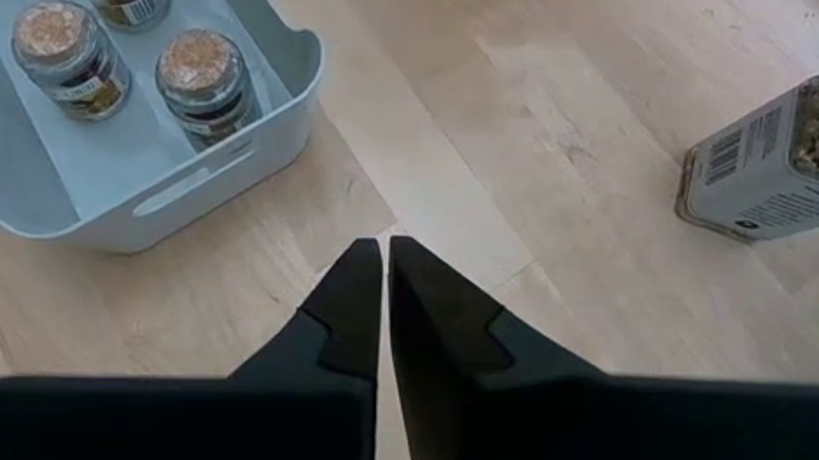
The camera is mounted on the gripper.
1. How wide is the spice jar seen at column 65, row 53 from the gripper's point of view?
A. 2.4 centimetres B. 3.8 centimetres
B. 3.8 centimetres
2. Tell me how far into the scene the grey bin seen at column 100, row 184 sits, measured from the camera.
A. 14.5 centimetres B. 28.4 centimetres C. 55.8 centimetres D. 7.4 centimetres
B. 28.4 centimetres
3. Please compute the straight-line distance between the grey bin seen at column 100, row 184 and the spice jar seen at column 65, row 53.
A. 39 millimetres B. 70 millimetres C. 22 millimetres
B. 70 millimetres
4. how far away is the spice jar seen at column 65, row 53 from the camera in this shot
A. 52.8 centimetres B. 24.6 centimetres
B. 24.6 centimetres
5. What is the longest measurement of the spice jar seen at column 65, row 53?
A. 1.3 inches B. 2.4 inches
B. 2.4 inches
